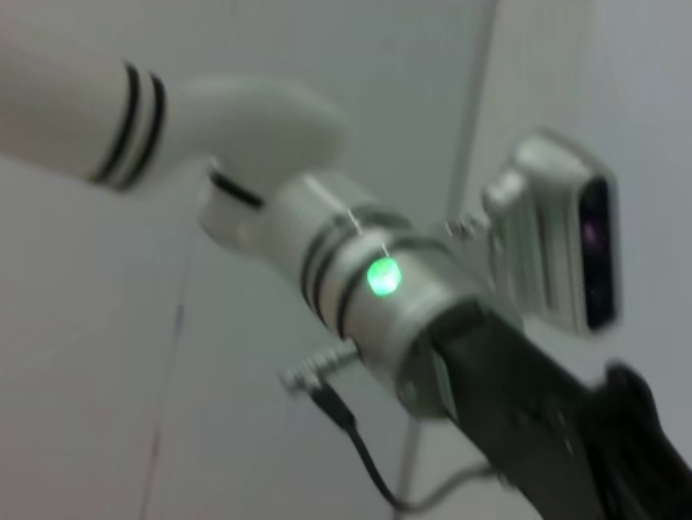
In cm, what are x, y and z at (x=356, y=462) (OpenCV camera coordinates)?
(1.4, 26.6, 124.3)

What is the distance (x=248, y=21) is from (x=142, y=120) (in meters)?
0.866

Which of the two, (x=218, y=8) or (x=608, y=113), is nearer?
(x=608, y=113)

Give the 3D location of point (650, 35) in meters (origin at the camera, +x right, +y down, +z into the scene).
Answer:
(0.268, -0.198, 0.832)

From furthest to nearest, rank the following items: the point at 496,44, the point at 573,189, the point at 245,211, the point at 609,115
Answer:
the point at 496,44
the point at 609,115
the point at 245,211
the point at 573,189

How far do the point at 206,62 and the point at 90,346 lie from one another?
390 millimetres

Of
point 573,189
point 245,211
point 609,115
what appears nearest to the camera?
point 573,189

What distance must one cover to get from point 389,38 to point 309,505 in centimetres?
62.6

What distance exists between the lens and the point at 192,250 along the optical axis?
1230 millimetres

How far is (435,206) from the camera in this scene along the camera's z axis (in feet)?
4.179

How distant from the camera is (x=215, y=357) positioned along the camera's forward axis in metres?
1.227

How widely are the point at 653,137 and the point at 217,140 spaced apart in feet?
1.554

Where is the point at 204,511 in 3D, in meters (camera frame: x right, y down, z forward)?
(-0.179, 0.320, 1.221)

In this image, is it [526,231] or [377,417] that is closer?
[526,231]

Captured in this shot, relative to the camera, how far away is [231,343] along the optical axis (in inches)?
48.43

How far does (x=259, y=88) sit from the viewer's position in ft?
1.525

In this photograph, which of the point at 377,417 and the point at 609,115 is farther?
the point at 377,417

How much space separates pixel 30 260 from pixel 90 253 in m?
0.070

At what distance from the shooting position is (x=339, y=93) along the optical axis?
1270mm

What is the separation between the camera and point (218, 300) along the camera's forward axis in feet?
4.037

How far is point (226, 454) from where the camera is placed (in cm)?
122.5

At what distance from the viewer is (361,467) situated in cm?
124.4

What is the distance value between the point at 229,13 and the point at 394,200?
32.2cm
